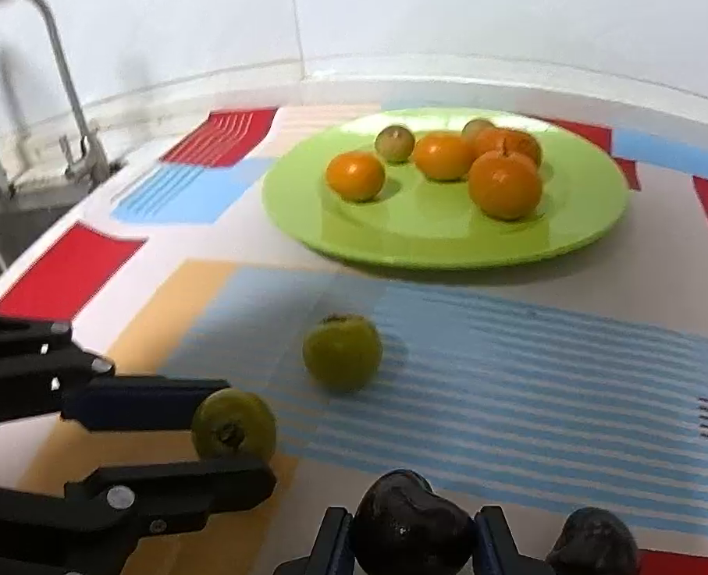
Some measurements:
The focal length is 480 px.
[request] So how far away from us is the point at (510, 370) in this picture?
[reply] Estimated at 17.7 centimeters.
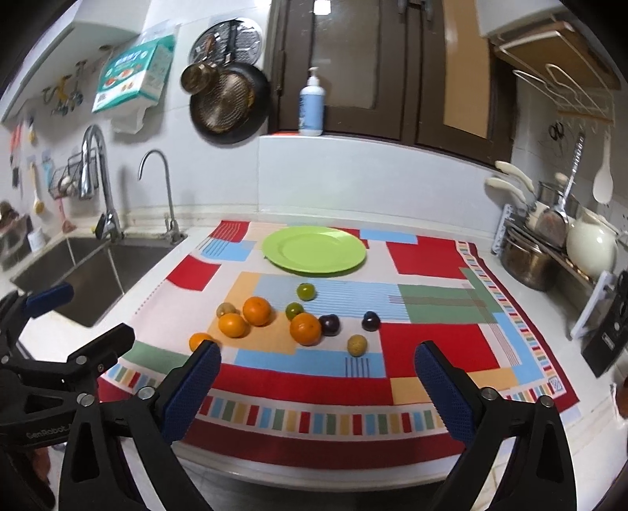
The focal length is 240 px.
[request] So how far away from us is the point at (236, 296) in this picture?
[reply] Estimated at 37.9 centimeters.
